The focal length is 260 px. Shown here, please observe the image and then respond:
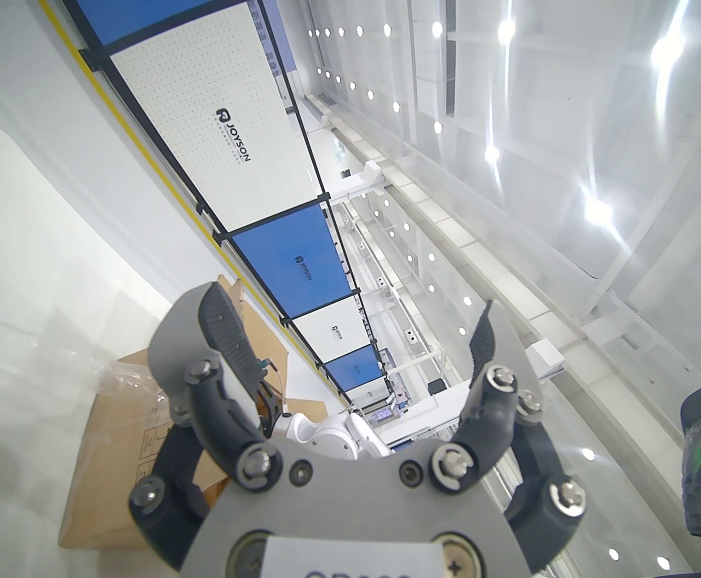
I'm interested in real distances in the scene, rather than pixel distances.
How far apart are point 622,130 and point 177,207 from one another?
694.4 centimetres

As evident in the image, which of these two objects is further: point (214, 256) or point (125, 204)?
point (214, 256)

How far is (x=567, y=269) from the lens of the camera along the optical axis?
6368mm

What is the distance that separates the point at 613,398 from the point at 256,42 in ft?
28.07

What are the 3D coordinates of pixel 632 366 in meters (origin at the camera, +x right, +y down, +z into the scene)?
(6.363, 1.810, 5.562)

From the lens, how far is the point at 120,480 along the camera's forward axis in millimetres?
265

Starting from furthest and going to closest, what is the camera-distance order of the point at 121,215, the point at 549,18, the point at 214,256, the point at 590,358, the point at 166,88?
the point at 590,358 > the point at 549,18 > the point at 214,256 > the point at 166,88 > the point at 121,215

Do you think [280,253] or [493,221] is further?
[493,221]

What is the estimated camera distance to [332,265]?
3110 mm

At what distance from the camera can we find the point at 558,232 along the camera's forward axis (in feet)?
20.47

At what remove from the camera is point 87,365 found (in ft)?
1.17

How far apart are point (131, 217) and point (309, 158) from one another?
4.586ft

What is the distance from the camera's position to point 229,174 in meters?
2.15

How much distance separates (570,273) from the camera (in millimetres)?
6314

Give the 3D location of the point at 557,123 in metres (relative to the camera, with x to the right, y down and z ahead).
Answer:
(4.215, -3.501, 5.206)

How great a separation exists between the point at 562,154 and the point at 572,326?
13.762 ft

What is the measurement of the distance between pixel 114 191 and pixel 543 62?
290.98 inches

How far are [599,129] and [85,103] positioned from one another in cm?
725.6

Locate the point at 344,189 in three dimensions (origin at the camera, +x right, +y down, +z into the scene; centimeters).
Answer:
(-46.5, -387.4, 1008.8)

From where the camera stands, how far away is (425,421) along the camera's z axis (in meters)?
6.41

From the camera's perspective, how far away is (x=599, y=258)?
5617 mm

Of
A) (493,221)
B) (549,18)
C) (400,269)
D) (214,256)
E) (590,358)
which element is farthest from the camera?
(400,269)

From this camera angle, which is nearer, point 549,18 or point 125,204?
point 125,204
